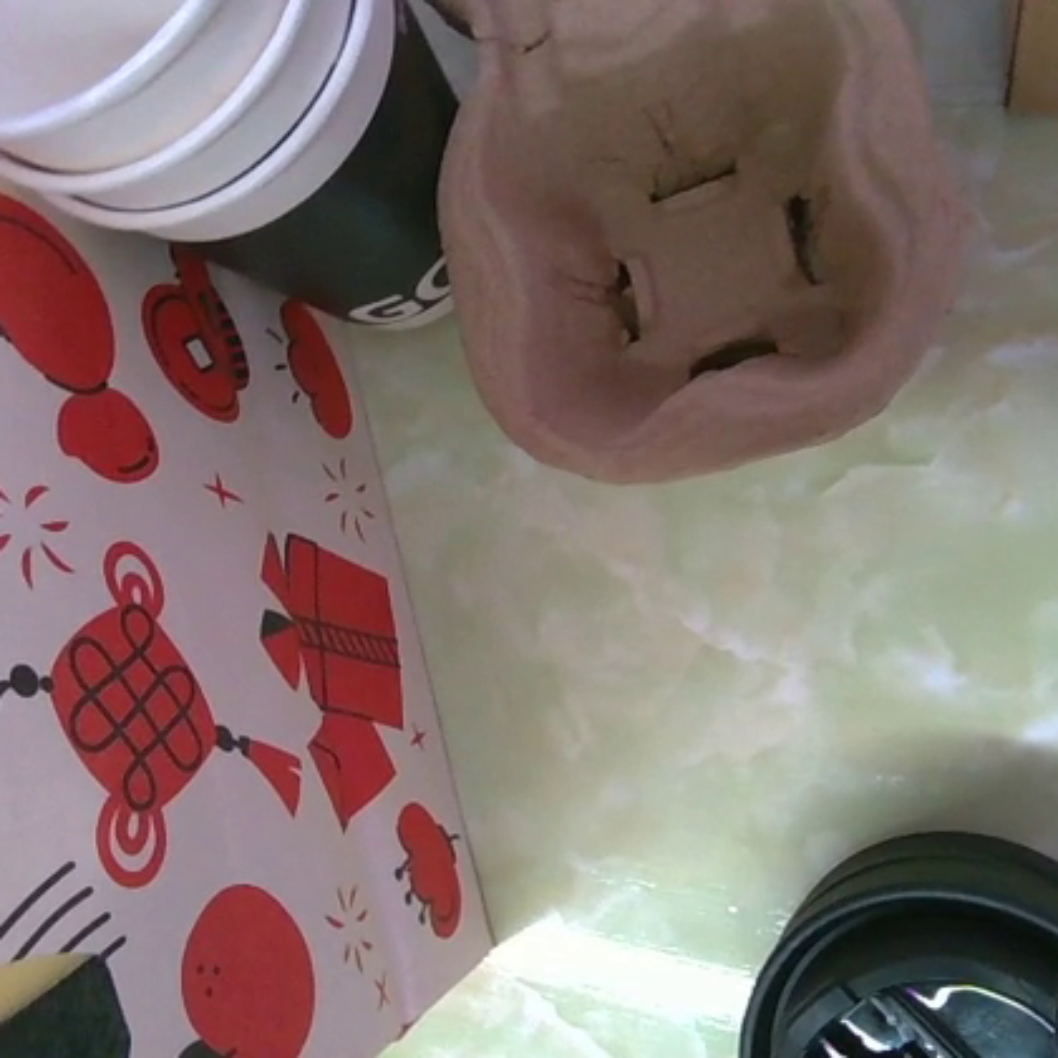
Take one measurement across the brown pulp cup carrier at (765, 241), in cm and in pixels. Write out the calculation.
Physical size ≈ 11.1 cm
Opposite edges: (444, 241), (963, 241)
Apparent size = 963 - 444 = 519 px
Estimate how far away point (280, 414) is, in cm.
25.7
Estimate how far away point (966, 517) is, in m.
0.239
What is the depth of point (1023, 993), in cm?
18.0
